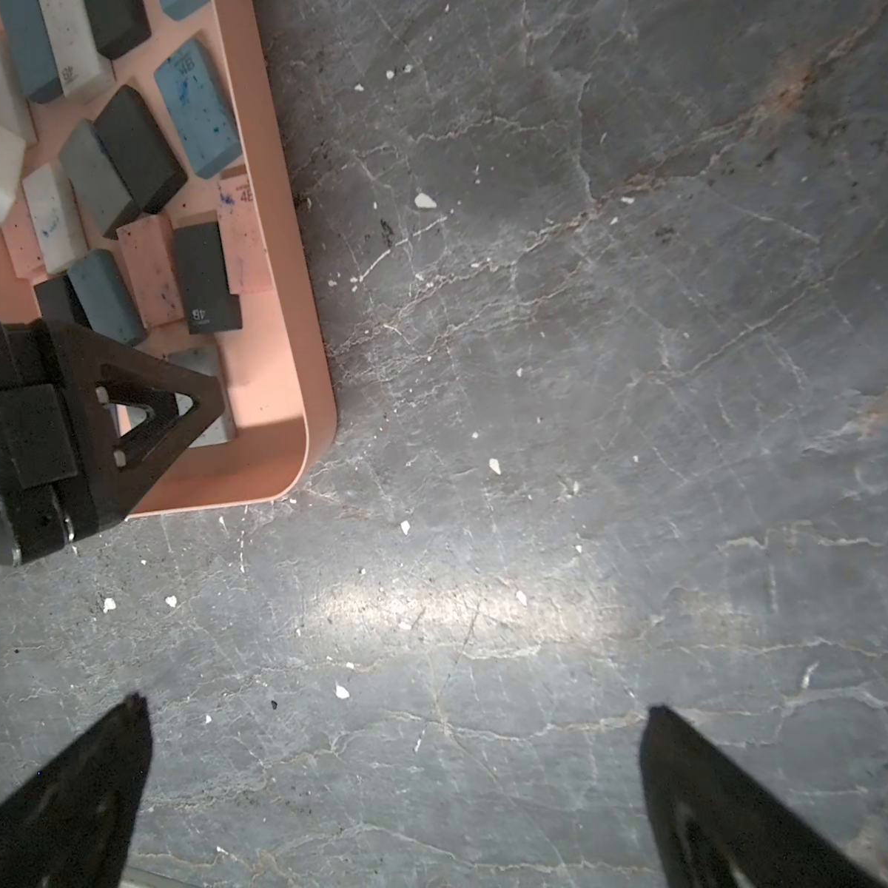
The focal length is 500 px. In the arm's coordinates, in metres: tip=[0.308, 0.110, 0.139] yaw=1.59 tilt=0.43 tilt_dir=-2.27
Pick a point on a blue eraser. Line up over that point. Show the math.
Blue eraser: at (187, 78)
Going straight down, the gripper lands at: (505, 513)
Error right in the picture ~ -0.142 m
Error up in the picture ~ 0.174 m
Picture right, in the arm's axes = (cos(yaw), sin(yaw)) = (cos(1.59), sin(1.59)) = (-0.019, 1.000)
Picture up, in the arm's axes = (-sin(yaw), cos(yaw)) = (-1.000, -0.019)
Move = error right * picture right + error up * picture up = -0.142 * (-0.019, 1.000) + 0.174 * (-1.000, -0.019) = (-0.171, -0.145) m
Goal = tip + move = (0.308, 0.110) + (-0.171, -0.145) = (0.137, -0.035) m
Length of the move = sqrt((-0.171)**2 + (-0.145)**2) = 0.224 m
Lined up to begin with (within 0.02 m)? 0.224 >= 0.02, so no
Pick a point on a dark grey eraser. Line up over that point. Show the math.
Dark grey eraser: at (98, 186)
Going straight down, the gripper lands at: (505, 513)
Error right in the picture ~ -0.195 m
Error up in the picture ~ 0.137 m
Picture right, in the arm's axes = (cos(yaw), sin(yaw)) = (cos(1.59), sin(1.59)) = (-0.019, 1.000)
Picture up, in the arm's axes = (-sin(yaw), cos(yaw)) = (-1.000, -0.019)
Move = error right * picture right + error up * picture up = -0.195 * (-0.019, 1.000) + 0.137 * (-1.000, -0.019) = (-0.133, -0.198) m
Goal = tip + move = (0.308, 0.110) + (-0.133, -0.198) = (0.175, -0.088) m
Length of the move = sqrt((-0.133)**2 + (-0.198)**2) = 0.239 m
Lined up to begin with (within 0.02 m)? 0.239 >= 0.02, so no
